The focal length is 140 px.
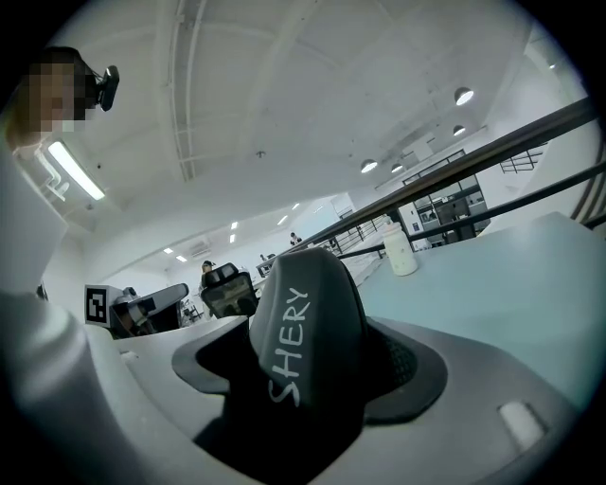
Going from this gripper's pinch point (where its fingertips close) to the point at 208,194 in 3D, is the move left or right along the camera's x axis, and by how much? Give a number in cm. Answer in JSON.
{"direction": "left", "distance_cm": 208.4}

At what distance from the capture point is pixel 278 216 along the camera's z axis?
276.28 inches

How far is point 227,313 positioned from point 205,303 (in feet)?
0.760

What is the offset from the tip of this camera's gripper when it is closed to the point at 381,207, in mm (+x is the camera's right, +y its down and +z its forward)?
(390, -241, 526)

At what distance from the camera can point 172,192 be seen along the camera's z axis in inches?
92.12

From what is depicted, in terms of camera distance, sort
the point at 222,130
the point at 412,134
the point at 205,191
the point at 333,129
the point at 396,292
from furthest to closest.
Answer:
1. the point at 412,134
2. the point at 333,129
3. the point at 205,191
4. the point at 222,130
5. the point at 396,292

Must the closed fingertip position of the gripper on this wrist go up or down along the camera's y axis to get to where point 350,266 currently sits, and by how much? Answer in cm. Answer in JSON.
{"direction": "down", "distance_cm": 4.4}

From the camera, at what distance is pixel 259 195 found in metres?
3.413

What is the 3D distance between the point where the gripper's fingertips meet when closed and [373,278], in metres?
0.486

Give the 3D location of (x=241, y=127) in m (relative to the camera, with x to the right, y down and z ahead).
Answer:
(-1.190, -2.356, 2.225)

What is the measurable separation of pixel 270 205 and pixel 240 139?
1684 millimetres

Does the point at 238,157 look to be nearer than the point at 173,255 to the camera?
Yes

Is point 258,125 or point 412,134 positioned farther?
point 412,134

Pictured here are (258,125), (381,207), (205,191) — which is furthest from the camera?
(205,191)

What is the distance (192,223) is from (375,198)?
22.834ft

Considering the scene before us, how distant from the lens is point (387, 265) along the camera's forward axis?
1.740 ft

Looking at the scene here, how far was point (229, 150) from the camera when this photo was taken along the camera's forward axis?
8.572 ft

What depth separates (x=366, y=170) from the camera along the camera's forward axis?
11.915 feet

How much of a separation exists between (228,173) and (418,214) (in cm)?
820.7

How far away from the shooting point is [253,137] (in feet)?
8.576

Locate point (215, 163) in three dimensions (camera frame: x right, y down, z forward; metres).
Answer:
(-1.968, -1.889, 2.694)

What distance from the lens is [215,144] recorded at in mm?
2271

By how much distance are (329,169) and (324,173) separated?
37.4cm

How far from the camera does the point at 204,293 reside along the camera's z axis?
1.206 metres

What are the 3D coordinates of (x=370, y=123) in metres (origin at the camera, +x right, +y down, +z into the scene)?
(2.000, -3.596, 3.188)

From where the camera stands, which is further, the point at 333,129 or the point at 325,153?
the point at 325,153

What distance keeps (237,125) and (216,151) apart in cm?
71.3
